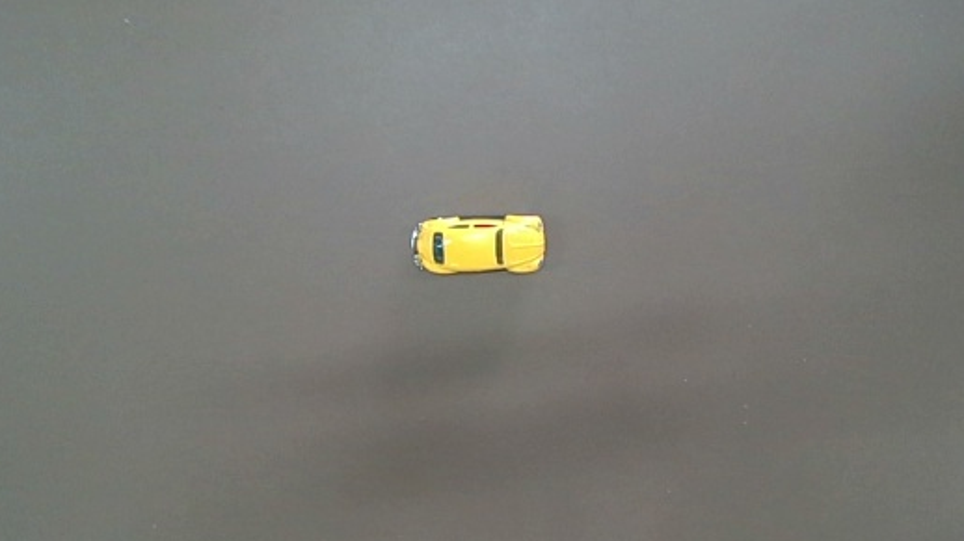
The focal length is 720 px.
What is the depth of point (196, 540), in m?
0.670
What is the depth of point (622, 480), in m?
0.658
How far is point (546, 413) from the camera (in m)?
0.646
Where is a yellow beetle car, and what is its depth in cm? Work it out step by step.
Location: (466, 244)
Endpoints: (412, 246), (544, 242)
Apparent span = √((544 − 412)² + (246 − 242)²) = 132 px
Physical span ≈ 10.9 cm
Distance from the camera = focal length × physical span / apparent span = 720 × 10.9 / 132 = 59.5 cm
